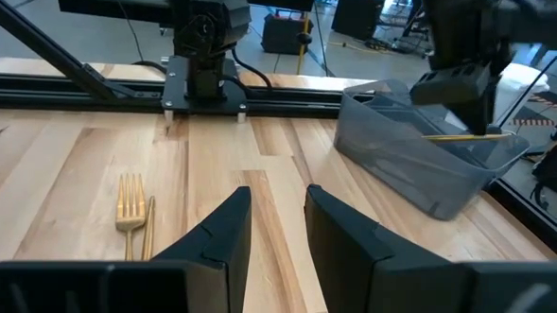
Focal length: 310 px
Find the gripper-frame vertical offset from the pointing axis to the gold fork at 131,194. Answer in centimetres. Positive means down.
10.0

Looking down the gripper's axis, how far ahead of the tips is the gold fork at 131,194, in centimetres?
17.6

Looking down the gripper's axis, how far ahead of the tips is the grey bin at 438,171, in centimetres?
20.6

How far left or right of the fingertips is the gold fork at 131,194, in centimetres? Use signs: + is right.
-13.3

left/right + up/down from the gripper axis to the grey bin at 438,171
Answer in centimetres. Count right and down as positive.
19.1, 8.9

